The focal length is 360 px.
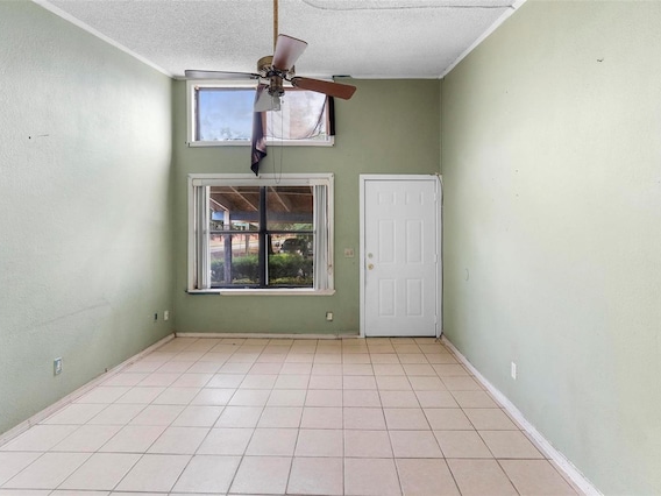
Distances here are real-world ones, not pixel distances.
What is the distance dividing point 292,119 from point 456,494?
4.11m

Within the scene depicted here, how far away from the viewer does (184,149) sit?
180 inches

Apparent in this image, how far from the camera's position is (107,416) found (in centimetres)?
273

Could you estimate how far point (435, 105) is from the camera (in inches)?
174

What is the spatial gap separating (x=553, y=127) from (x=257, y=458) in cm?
272

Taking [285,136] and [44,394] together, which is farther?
[285,136]

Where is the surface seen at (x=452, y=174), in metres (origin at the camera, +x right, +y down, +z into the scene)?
(1.40, -0.85, 4.12)

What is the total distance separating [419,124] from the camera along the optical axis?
14.6ft

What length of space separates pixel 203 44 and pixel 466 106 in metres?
2.66

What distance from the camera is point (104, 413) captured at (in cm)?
277

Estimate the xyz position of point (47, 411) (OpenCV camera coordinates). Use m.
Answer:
(-2.09, 1.21, 2.75)

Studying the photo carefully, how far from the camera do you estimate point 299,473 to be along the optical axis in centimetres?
206

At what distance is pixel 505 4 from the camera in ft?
8.81

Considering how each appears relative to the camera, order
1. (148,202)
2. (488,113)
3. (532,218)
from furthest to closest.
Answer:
(148,202)
(488,113)
(532,218)

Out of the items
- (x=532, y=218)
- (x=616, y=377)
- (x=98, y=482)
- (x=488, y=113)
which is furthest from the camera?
(x=488, y=113)

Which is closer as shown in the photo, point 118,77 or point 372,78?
point 118,77

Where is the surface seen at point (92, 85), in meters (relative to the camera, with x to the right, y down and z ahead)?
(-2.07, -1.41, 3.23)

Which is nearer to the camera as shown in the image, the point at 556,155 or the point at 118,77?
the point at 556,155

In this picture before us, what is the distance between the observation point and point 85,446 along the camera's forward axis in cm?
237

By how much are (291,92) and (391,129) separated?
53.4 inches

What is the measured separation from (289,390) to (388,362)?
1.14 m

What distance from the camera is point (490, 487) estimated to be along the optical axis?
1.92 metres

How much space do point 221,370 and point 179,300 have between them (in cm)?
145
